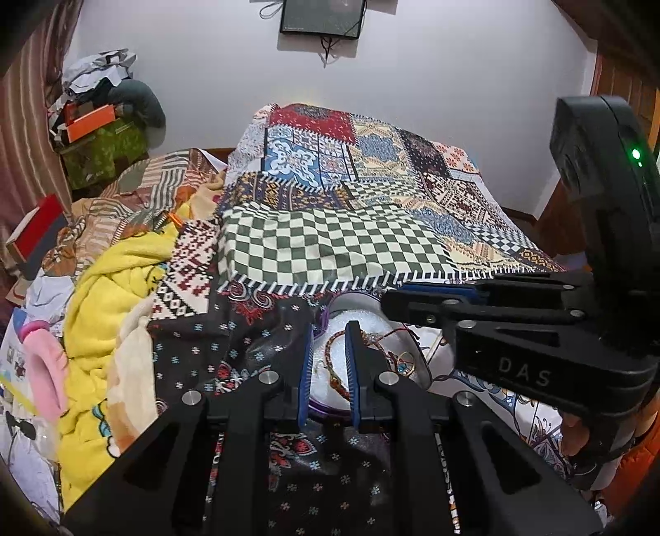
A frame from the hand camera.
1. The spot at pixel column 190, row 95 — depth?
Approximately 104.1 centimetres.
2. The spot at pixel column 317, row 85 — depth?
Approximately 112.2 centimetres.
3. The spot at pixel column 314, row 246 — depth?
Approximately 26.1 centimetres.
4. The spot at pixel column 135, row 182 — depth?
Approximately 68.8 centimetres.
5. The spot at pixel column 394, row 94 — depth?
Approximately 116.9 centimetres.
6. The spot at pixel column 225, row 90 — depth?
Approximately 106.9 centimetres.
